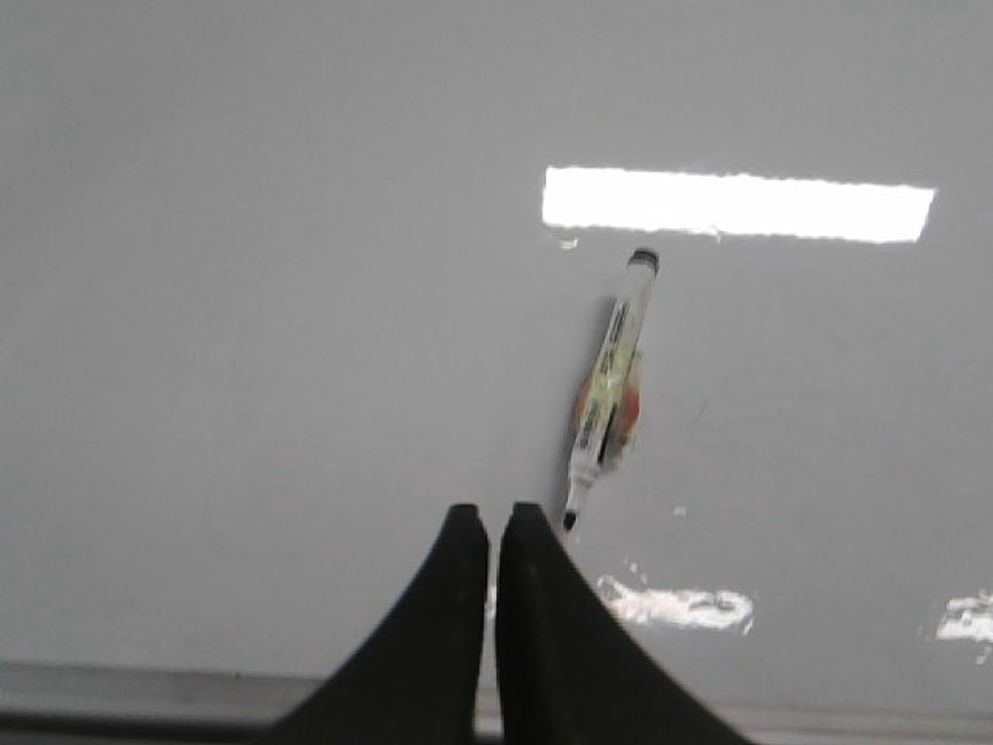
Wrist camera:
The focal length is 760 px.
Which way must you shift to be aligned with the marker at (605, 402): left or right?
right
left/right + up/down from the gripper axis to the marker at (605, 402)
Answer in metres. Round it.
right by 0.05 m, then down by 0.08 m
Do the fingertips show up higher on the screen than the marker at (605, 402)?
no
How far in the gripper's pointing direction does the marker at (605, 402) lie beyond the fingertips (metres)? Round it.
0.22 m
